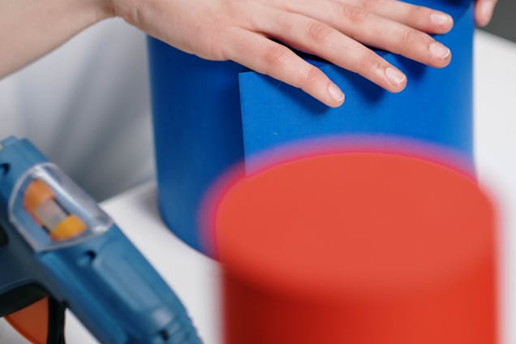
How far off is the blue paper cylinder at pixel (x=283, y=112) from whoever took this picture?
=> 27.9 inches
